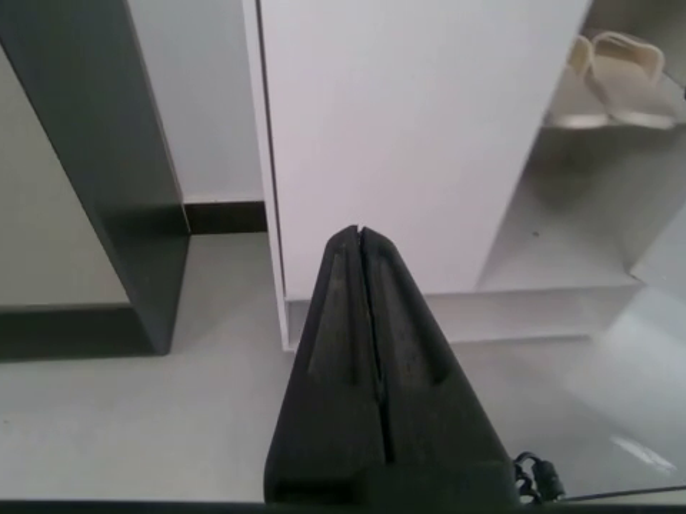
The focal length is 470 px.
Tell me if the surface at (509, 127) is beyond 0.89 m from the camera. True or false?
false
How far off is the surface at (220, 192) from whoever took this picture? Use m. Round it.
approx. 0.78 m
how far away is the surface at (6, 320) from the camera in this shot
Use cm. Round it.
approx. 65 cm
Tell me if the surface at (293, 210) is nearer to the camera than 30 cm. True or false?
false
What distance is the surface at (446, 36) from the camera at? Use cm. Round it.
approx. 36 cm
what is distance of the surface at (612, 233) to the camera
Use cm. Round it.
approx. 65 cm
